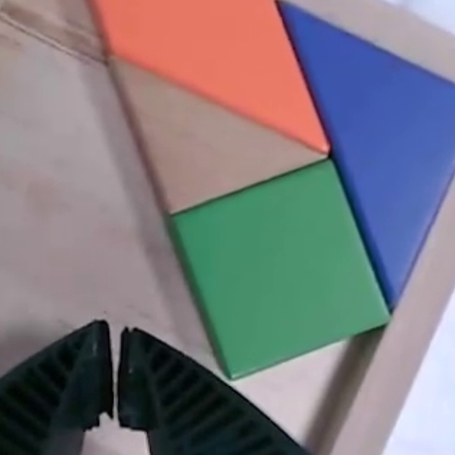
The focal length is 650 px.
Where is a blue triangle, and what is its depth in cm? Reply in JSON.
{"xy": [398, 123], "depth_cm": 13.2}
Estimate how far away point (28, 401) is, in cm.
10.7
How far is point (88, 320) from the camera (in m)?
0.136
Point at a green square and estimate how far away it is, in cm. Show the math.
Location: (282, 281)
Edges: (196, 300), (360, 239)
Span in pixels = sqrt((360 - 196)^2 + (300 - 239)^2) = 175 px
Physical span ≈ 3.5 cm
Depth = focal length * physical span / span in pixels = 650 * 3.5 / 175 = 13.0 cm
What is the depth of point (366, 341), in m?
0.133
